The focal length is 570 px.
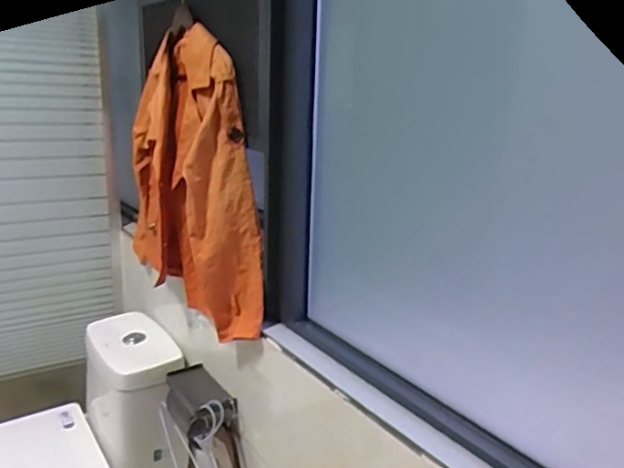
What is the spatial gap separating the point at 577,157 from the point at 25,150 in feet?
6.248

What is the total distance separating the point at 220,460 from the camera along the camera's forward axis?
4.140 feet

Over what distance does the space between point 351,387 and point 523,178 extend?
154.0cm

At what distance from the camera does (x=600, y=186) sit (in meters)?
2.218

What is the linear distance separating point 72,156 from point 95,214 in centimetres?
18.4

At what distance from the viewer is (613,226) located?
2.221m

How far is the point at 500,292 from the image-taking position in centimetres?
207.6

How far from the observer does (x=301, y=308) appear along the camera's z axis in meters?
1.066

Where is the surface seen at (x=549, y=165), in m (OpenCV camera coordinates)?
(0.921, -0.266, 2.215)

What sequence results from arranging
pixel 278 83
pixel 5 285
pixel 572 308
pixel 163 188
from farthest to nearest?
pixel 572 308 → pixel 5 285 → pixel 163 188 → pixel 278 83

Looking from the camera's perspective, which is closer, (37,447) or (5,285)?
(37,447)

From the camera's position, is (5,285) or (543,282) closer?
(5,285)

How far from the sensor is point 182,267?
4.295 ft

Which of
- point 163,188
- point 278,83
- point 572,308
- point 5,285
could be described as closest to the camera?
point 278,83

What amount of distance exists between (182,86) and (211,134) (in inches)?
11.35

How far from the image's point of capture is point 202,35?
1.252 m

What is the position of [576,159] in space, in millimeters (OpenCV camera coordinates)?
(1017, -286, 2202)

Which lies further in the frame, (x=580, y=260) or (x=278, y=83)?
(x=580, y=260)

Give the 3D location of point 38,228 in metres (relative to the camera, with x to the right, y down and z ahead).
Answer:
(-0.765, -0.017, 1.602)

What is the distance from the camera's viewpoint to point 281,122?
103.2cm

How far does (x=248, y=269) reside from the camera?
1.115m

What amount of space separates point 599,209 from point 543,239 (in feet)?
0.767

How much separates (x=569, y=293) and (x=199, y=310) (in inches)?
60.05
